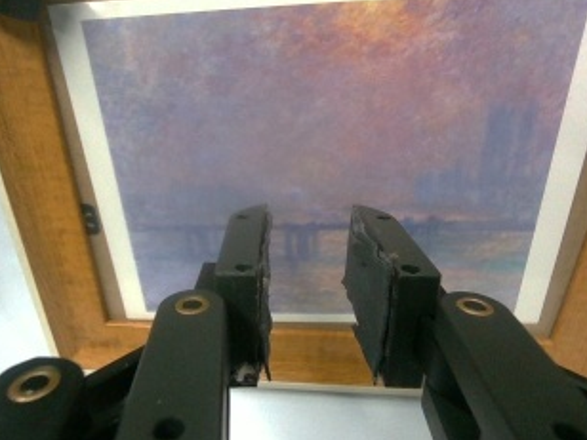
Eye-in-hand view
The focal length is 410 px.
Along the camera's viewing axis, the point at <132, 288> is 17 cm out.
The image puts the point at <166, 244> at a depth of 16 cm.
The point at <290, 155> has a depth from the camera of 14 cm.
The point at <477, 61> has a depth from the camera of 11 cm.
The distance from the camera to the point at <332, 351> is 17 cm.
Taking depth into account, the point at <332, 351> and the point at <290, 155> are 8 cm apart.
